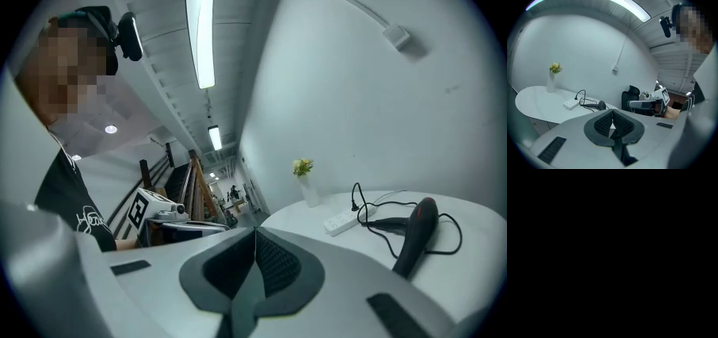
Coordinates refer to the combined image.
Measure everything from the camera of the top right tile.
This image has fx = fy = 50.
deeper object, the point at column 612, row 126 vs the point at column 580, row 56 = The point at column 580, row 56
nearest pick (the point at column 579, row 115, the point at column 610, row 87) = The point at column 579, row 115
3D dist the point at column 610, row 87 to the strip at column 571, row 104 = 63 centimeters
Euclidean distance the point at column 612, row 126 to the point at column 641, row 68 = 134 centimeters
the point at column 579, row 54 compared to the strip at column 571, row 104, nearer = The strip at column 571, row 104
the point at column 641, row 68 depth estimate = 114 centimeters
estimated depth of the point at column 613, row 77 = 88 centimeters
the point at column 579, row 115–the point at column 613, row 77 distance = 73 centimeters
